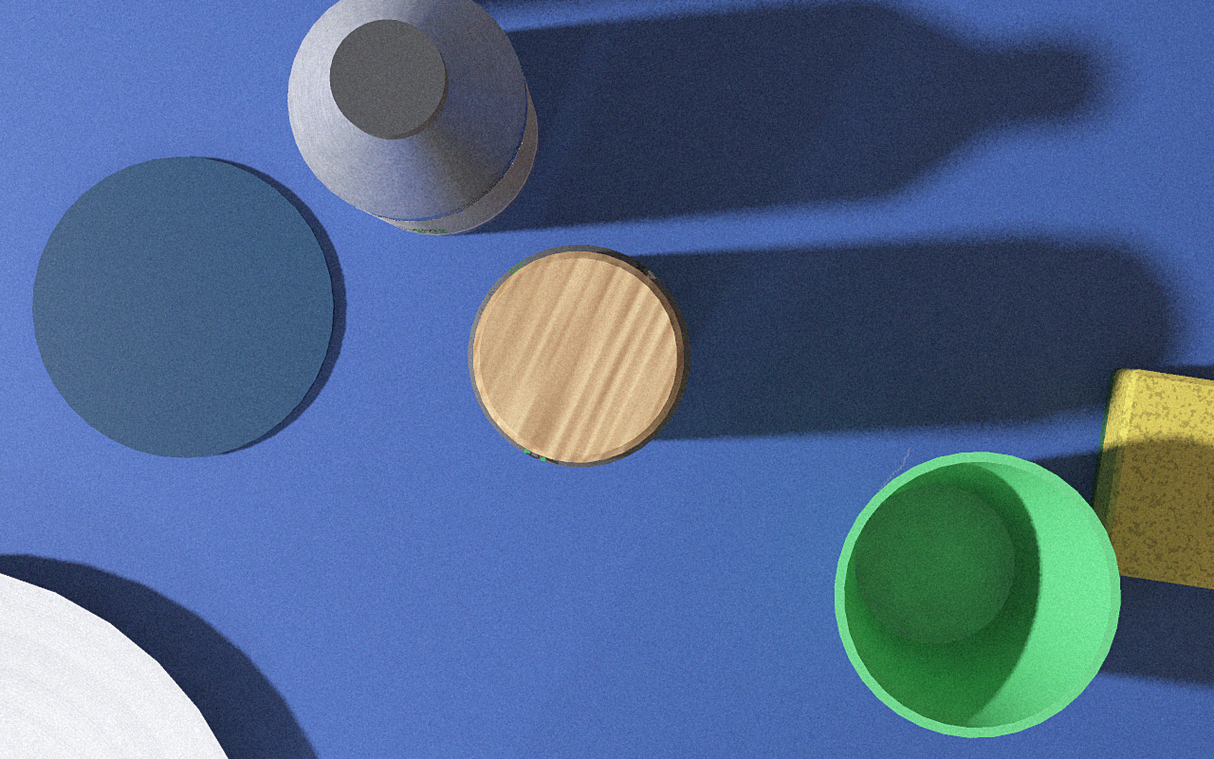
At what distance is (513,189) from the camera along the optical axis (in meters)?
0.697

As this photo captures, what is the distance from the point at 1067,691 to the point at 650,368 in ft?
0.564

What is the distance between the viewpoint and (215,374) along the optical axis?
738 mm

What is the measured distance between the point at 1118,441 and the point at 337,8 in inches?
11.57

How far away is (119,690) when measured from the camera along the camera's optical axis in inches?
28.63

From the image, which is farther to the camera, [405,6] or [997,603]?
[997,603]

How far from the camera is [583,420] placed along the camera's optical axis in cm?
59.5

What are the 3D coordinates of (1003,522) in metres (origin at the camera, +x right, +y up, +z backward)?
(0.135, -0.049, -0.738)

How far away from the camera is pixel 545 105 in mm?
740

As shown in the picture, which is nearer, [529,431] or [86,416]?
[529,431]

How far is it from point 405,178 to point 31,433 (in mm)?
214

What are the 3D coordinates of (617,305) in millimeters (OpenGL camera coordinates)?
(3, 20, -594)

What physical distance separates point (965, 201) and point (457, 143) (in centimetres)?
21.9

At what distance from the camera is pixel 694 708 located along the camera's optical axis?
2.445 ft

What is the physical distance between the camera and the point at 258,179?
29.00 inches

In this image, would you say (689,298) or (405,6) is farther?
(689,298)

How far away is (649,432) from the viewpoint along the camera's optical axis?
0.596 meters
